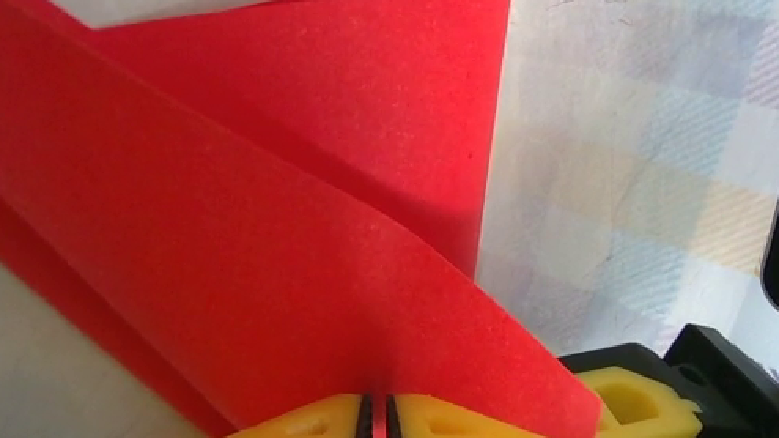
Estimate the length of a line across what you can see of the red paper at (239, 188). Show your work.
Physical size: about 5.1 cm
Edges: (229, 423), (247, 8)
Size in pixels = sqrt((247 - 229)^2 + (423 - 8)^2) = 415 px
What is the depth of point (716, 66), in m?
0.236
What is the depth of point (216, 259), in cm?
7.0
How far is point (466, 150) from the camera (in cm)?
9.3
